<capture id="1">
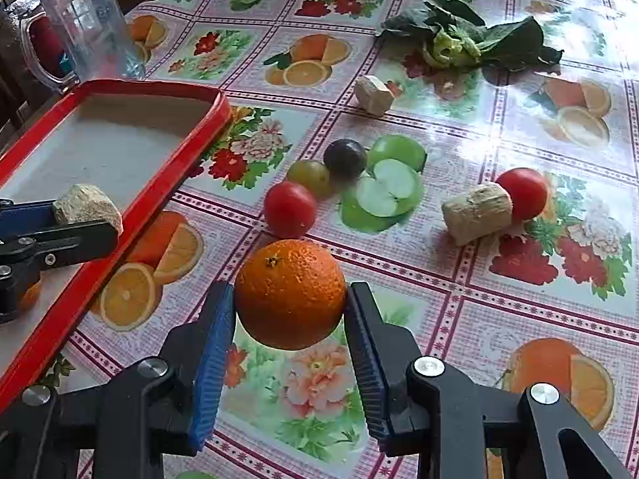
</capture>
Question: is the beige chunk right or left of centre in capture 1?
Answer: right

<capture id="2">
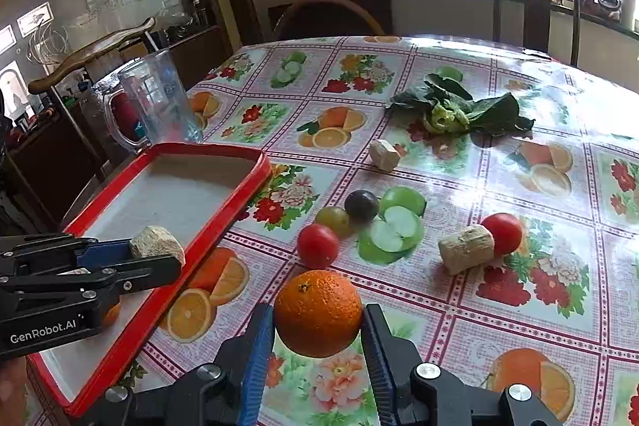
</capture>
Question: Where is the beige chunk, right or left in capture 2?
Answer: right

